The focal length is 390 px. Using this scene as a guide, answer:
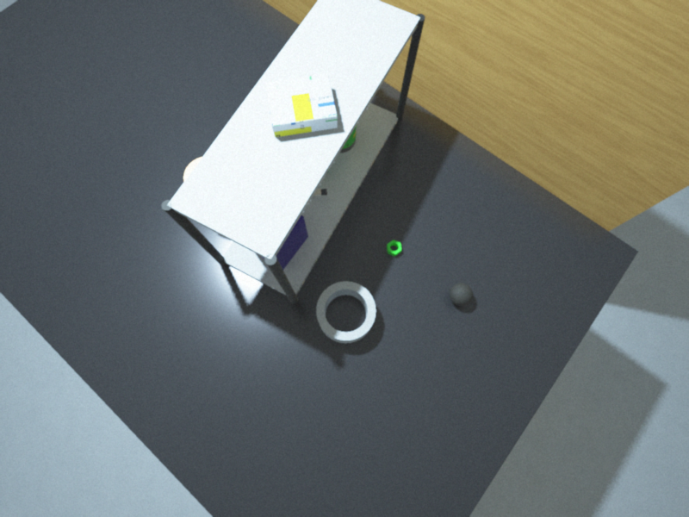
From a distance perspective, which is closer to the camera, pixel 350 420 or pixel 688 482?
pixel 350 420

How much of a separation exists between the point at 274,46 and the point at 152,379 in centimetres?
77.1

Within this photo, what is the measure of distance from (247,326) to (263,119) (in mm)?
368

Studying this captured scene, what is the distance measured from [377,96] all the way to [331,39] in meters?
0.29

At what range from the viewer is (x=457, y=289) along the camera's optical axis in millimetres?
704

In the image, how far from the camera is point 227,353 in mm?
705

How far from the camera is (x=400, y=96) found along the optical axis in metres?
0.79

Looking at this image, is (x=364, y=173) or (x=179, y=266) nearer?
(x=179, y=266)

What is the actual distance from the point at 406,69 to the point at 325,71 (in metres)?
0.20

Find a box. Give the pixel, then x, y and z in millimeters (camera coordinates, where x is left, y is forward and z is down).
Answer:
(301, 105), at (59, 536, -211)

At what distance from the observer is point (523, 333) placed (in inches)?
28.28

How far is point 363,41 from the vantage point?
0.60m

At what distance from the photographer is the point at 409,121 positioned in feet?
2.81

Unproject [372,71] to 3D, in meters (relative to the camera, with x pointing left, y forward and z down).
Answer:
(-0.042, 0.588, -0.282)

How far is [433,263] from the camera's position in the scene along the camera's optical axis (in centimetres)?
75.9

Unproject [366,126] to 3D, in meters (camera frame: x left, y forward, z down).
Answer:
(-0.047, 0.841, -0.286)

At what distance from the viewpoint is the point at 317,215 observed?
77.6 cm

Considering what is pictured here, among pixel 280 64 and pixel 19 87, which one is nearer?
pixel 280 64
